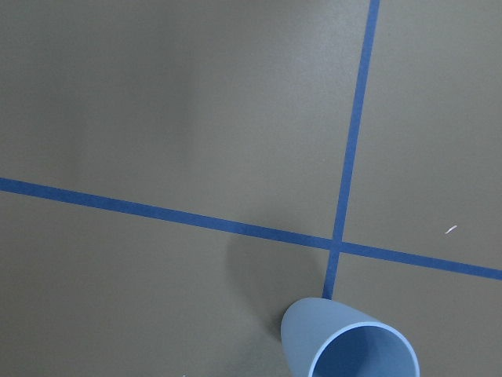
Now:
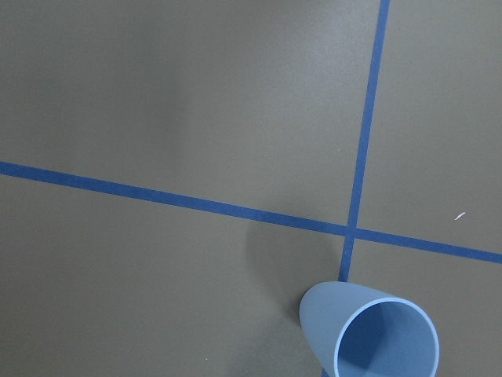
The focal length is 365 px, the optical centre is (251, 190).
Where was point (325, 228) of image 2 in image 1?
[309, 242]
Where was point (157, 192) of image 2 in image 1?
[133, 203]
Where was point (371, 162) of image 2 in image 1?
[358, 173]
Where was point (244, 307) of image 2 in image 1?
[223, 323]
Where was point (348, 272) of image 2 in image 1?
[333, 287]
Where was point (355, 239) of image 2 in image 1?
[340, 253]
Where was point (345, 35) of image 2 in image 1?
[332, 42]
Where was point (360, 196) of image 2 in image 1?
[346, 209]
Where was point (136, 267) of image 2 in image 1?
[110, 281]
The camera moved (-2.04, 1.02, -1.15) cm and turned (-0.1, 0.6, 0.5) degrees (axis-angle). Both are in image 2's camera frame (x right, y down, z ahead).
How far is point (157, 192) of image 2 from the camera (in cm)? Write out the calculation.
In image 1: (133, 203)
Lens distortion: small
Corrected for the turn = (133, 203) rotated by (0.1, -0.6, -0.5) degrees = (129, 203)
Disparity in x = 129 - 157 = -28 px
Pixels from centre = 129 - 251 = -122 px
Depth = (focal length * move right - pixels from centre * move ahead) / disparity = (365 * (-2.04) - (-122) * (-1.15)) / (-28) = (-744.6 - 140.3) / (-28) = -884.9 / (-28) = 31.6 cm
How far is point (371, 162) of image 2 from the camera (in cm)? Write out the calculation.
In image 1: (358, 173)
Lens distortion: small
Corrected for the turn = (358, 173) rotated by (0.1, -0.6, -0.5) degrees = (354, 171)
Disparity in x = 354 - 371 = -17 px
Pixels from centre = 354 - 251 = 103 px
Depth = (focal length * move right - pixels from centre * move ahead) / disparity = (365 * (-2.04) - 103 * (-1.15)) / (-17) = (-744.6 - (-118.45)) / (-17) = -626.15 / (-17) = 36.8 cm
